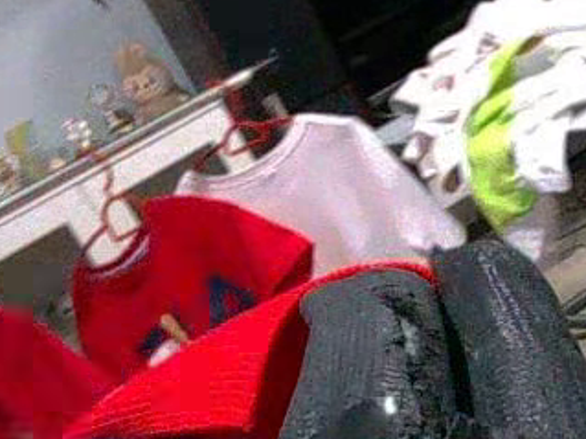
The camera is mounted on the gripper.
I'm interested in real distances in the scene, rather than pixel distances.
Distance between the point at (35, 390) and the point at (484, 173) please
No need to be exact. about 59 centimeters
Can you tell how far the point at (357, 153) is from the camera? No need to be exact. about 103 centimeters
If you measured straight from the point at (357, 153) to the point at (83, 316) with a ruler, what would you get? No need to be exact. about 47 centimeters
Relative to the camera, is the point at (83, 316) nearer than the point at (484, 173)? no
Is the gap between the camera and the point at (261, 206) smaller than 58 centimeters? no
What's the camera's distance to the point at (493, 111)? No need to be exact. about 77 centimeters
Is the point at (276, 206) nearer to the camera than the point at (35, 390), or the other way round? the point at (35, 390)
